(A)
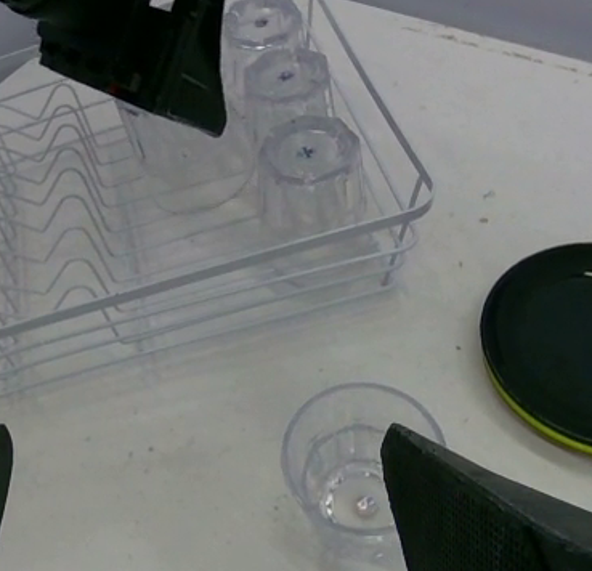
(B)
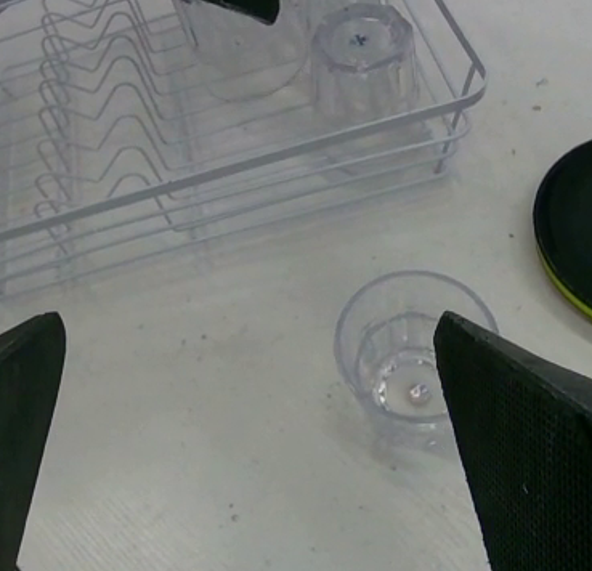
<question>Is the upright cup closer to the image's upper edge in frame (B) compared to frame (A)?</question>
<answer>yes</answer>
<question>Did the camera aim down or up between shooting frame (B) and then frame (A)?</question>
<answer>up</answer>
